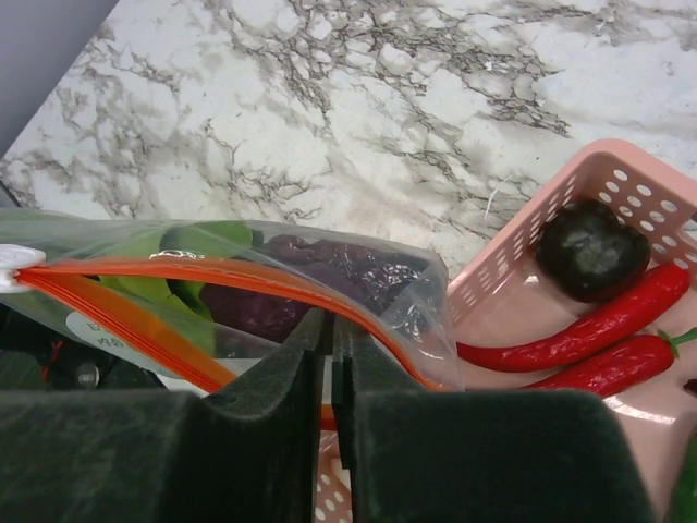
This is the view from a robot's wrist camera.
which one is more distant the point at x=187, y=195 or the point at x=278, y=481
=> the point at x=187, y=195
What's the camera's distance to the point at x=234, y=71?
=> around 44.5 cm
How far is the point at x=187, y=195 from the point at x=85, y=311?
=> around 33.3 cm
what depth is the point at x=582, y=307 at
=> around 28.8 cm
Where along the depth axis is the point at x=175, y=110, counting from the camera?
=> around 46.0 cm
